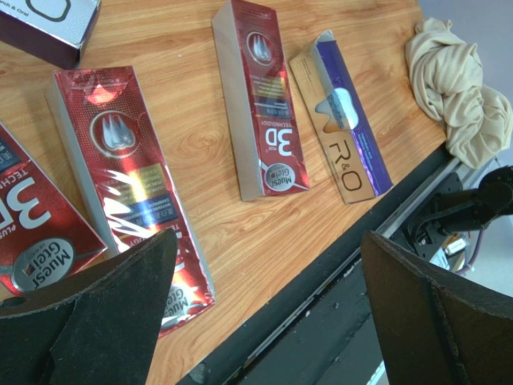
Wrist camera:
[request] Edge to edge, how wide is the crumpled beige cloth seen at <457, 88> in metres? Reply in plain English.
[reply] 0.109 meters wide.
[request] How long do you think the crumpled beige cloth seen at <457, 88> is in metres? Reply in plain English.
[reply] Around 0.277 meters, longest side.
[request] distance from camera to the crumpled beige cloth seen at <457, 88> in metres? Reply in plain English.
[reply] The camera is 0.548 meters from the crumpled beige cloth seen at <457, 88>.
